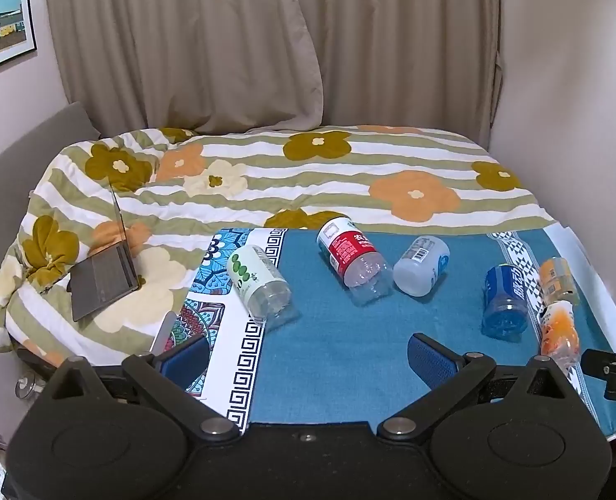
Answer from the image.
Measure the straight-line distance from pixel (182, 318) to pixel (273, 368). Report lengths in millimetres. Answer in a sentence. The distance separating pixel (182, 318) and pixel (273, 368) is roughly 151 millimeters.
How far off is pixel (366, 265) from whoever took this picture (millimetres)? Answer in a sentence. The estimated depth of pixel (366, 265) from the camera is 395 millimeters.
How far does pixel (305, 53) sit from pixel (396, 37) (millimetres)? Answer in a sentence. The vector from pixel (396, 37) to pixel (305, 53) has a length of 436 millimeters.
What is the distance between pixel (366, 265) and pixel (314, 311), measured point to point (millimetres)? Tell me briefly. Straight-line distance, pixel (366, 265) to pixel (314, 311): 94 millimeters.
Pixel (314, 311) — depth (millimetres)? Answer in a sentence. The distance from the camera to pixel (314, 311) is 414 millimeters.
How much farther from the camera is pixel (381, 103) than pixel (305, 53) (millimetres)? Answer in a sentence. Pixel (381, 103) is more remote from the camera than pixel (305, 53) by 270 millimeters.
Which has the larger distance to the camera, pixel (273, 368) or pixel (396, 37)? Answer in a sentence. Between pixel (273, 368) and pixel (396, 37), the more distant from the lens is pixel (396, 37).
